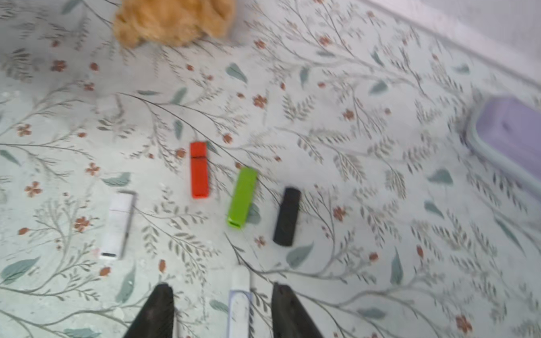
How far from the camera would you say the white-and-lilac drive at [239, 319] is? 235 millimeters
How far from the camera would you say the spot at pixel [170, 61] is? 307 millimeters
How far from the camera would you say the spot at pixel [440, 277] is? 307 millimeters
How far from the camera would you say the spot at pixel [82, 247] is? 223 millimeters
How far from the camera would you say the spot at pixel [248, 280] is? 249 millimeters
